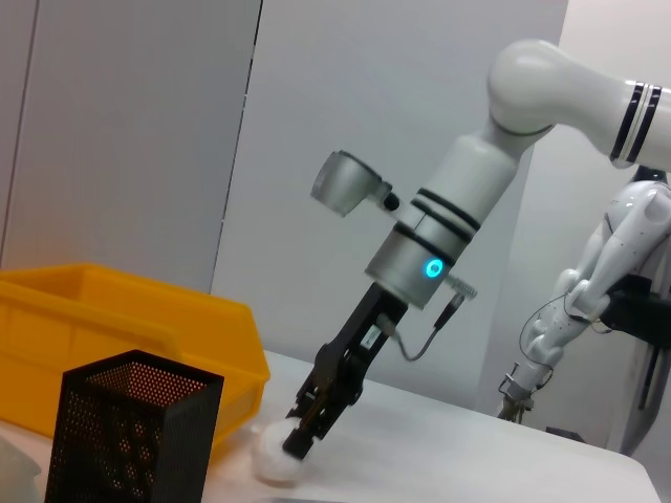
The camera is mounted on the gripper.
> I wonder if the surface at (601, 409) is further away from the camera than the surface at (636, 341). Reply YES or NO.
YES
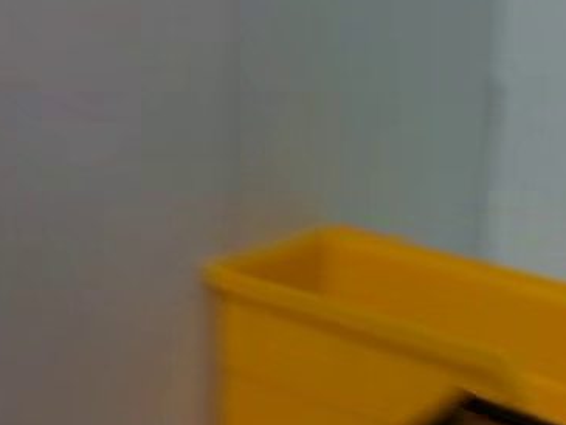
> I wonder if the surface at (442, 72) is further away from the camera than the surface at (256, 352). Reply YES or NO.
YES
